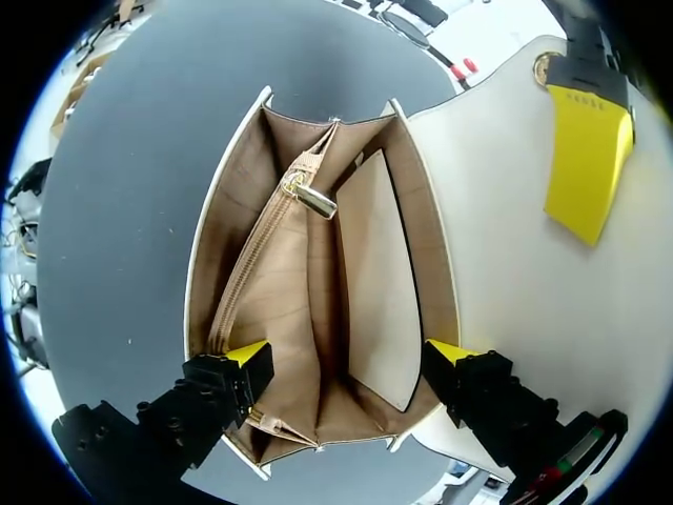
Along the camera's viewing axis, the zip seen at column 250, row 262 is 8cm out.
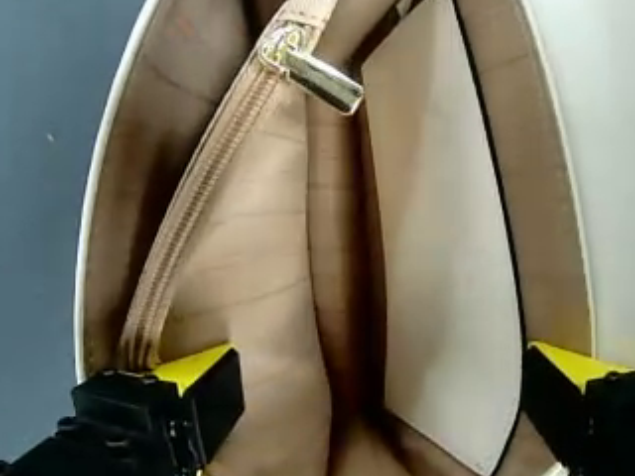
Along the camera's viewing axis, pixel column 618, row 375 is 7cm out.
